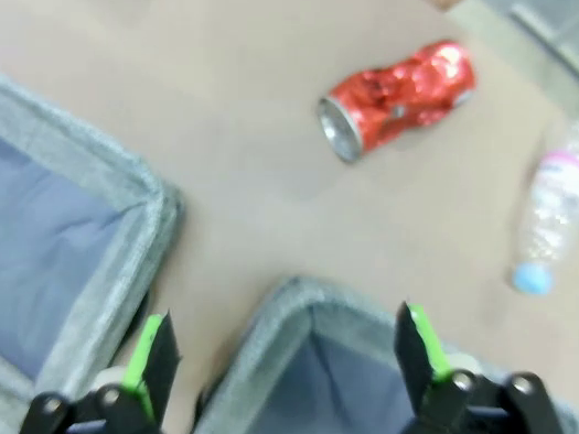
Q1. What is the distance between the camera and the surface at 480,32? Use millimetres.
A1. 1453 mm

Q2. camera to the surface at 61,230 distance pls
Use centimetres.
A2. 26 cm

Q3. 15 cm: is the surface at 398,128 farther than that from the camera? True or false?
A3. true

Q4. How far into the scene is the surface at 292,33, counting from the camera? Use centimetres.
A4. 31 cm

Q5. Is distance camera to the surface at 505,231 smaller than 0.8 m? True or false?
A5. true

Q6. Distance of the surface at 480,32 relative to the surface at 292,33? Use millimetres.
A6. 1533 mm

